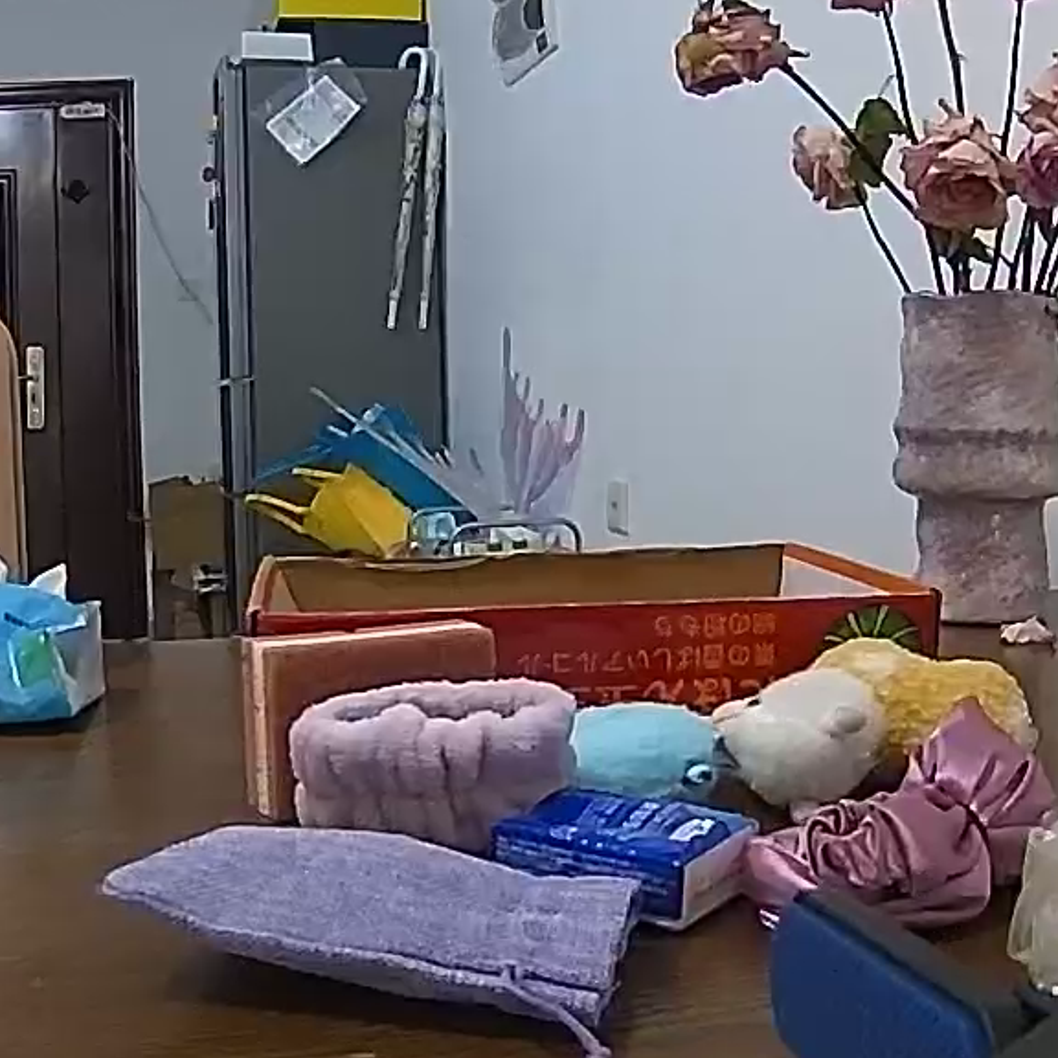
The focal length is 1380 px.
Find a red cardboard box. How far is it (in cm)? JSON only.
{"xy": [697, 627], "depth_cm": 60.9}
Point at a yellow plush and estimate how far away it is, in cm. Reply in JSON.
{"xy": [911, 686], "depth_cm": 52.7}
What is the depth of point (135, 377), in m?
5.031
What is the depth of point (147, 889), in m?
0.368
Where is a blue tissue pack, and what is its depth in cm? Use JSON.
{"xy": [687, 851], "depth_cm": 40.7}
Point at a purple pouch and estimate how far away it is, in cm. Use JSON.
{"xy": [370, 910], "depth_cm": 36.0}
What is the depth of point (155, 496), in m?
4.981
